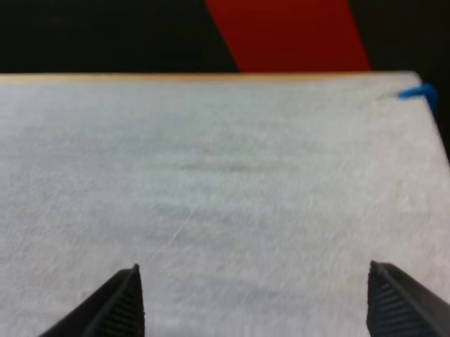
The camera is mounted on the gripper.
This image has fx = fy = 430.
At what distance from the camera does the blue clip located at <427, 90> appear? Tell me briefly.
The estimated depth of the blue clip located at <427, 90> from the camera is 0.614m.

